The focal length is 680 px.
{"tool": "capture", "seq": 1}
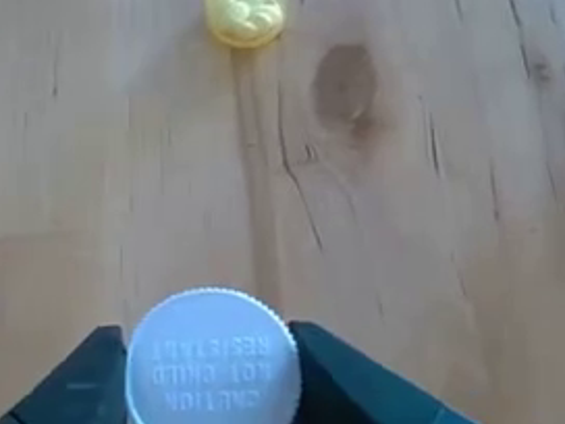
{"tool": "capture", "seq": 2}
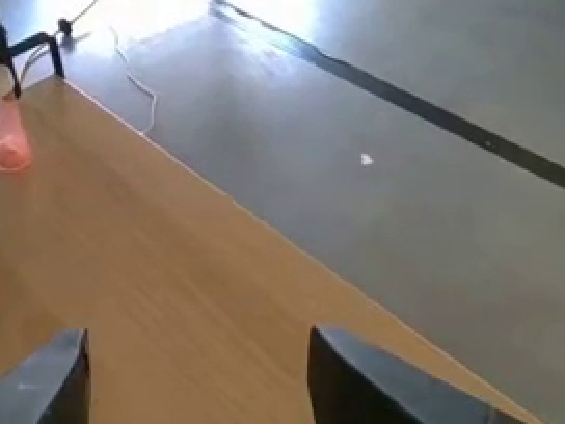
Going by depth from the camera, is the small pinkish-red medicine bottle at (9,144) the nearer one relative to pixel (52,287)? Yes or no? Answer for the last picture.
No.
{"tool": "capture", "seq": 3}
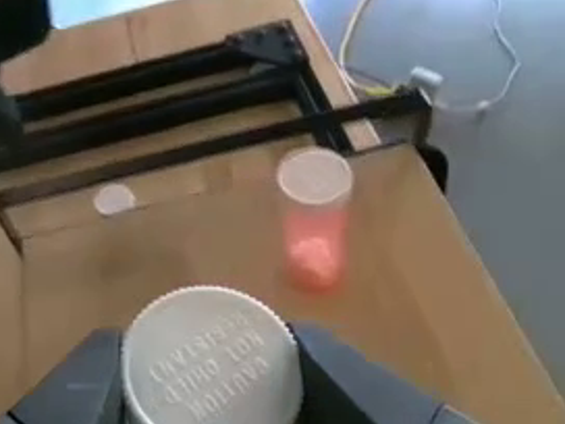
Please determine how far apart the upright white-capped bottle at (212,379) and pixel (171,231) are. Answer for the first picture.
Roughly 3.2in.
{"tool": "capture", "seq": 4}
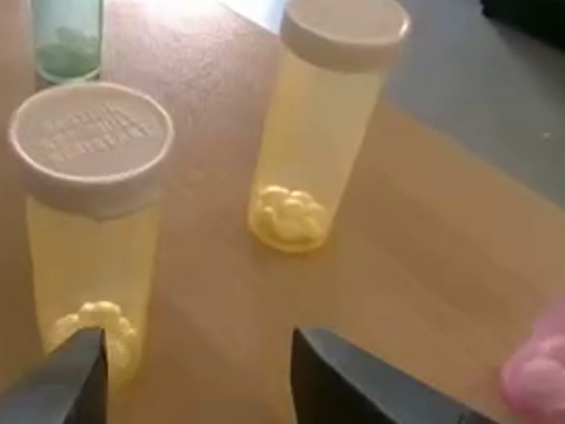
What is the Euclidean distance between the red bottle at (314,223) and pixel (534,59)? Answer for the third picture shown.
Roughly 71.6in.
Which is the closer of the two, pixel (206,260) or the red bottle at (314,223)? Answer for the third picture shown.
The red bottle at (314,223).
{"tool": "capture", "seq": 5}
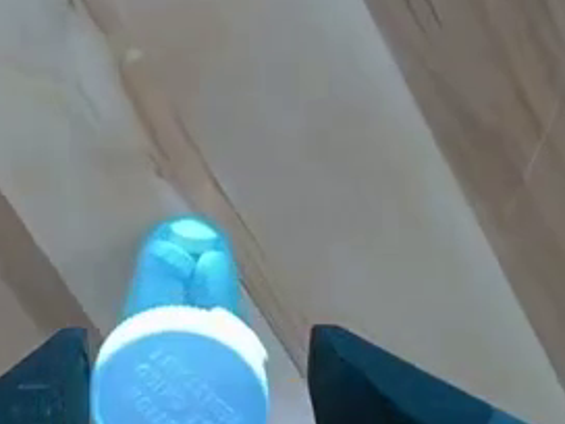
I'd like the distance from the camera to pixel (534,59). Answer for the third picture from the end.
Roughly 75.6in.
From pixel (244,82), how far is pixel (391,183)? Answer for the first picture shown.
Roughly 1.9in.
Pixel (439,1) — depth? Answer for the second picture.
Roughly 98.2in.
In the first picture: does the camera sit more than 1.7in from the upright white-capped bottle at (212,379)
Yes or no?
Yes.
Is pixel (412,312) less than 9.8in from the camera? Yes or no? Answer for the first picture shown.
Yes.
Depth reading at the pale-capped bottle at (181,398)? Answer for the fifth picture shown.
Roughly 3.9in.
